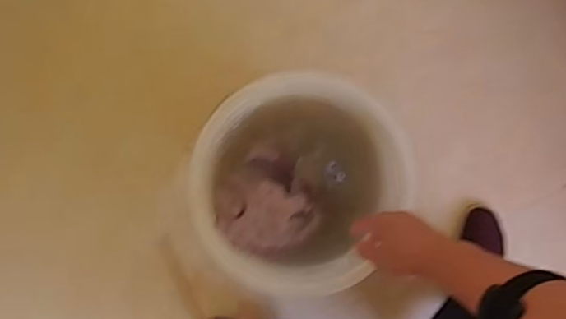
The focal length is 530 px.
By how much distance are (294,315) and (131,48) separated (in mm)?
605

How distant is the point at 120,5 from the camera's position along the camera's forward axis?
1021 mm

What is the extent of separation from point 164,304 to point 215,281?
116 mm

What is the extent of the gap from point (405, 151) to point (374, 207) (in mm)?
101

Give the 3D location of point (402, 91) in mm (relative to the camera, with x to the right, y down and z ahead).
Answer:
(254, -144, 1132)

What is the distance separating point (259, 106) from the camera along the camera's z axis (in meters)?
0.788

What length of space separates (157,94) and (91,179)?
0.689 feet

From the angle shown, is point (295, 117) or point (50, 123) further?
point (50, 123)

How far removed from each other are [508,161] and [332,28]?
0.461 meters

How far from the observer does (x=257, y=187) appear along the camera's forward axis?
0.779m

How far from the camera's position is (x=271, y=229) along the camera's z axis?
2.559 feet

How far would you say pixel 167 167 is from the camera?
3.490 ft

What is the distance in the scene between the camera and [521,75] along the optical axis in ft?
3.493

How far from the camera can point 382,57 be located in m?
1.148

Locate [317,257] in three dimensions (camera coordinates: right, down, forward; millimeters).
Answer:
(51, 146, 793)

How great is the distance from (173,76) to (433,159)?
562 mm

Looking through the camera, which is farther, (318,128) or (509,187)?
(509,187)

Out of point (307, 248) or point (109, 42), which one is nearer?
point (307, 248)

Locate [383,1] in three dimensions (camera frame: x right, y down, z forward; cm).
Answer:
(21.9, -34.4, 115.9)

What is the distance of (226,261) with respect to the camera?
0.764 metres

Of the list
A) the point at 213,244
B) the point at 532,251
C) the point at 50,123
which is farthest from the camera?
the point at 532,251

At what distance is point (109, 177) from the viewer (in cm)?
99.6

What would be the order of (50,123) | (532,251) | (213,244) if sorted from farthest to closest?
(532,251) > (50,123) > (213,244)
